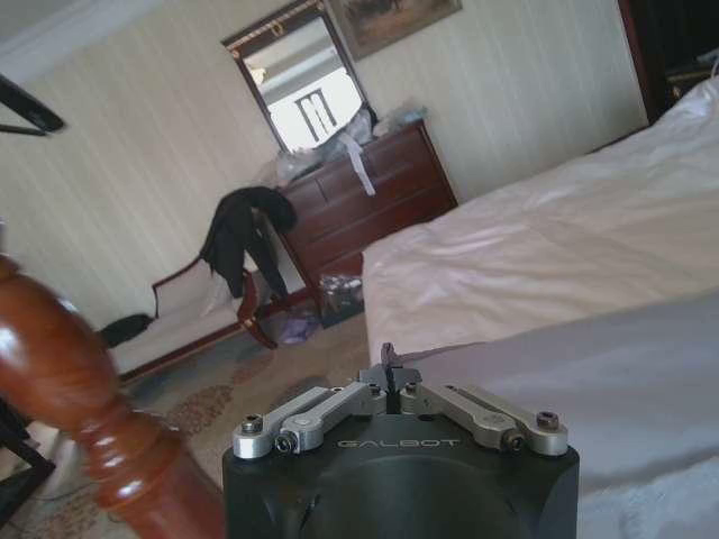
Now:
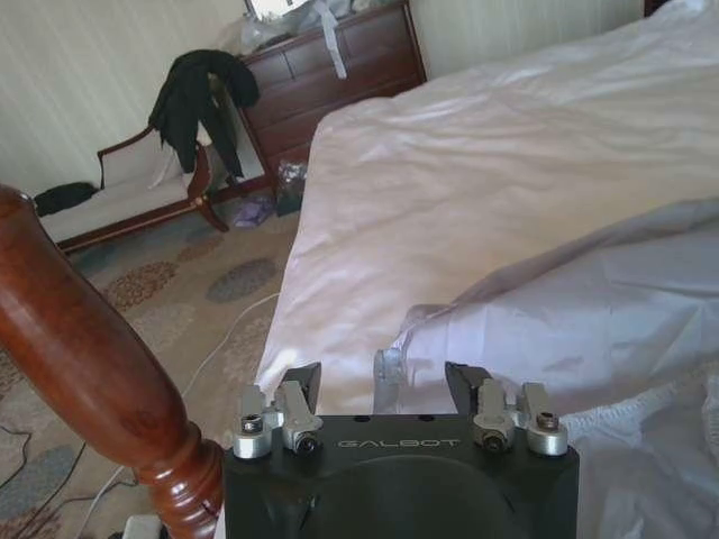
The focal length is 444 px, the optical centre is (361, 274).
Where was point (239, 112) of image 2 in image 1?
[280, 237]
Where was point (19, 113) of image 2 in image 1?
[85, 260]
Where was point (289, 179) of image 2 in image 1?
[330, 291]
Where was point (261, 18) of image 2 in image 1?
[293, 153]
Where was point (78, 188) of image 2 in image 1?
[135, 320]
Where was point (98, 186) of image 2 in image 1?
[153, 316]
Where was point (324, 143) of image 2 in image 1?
[376, 280]
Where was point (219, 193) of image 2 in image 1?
[264, 309]
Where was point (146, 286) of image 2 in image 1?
[204, 413]
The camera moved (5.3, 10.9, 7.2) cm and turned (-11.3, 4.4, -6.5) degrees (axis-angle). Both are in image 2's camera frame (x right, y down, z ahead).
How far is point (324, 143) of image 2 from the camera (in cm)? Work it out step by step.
Same point in image 1: (376, 280)
Lens distortion: small
With the camera's turn undone = (376, 280) rotated by (11.3, -4.4, 6.5) degrees = (346, 191)
Shift in y = 191 - 143 = 48 px
Pixels from centre = 191 - 274 = -83 px
Depth = (focal length * move down - pixels from centre * move ahead) / shift = (444 * 10.9 - (-83) * 7.2) / 48 = (4839.6 - (-597.6)) / 48 = 5437.2 / 48 = 113.3 cm
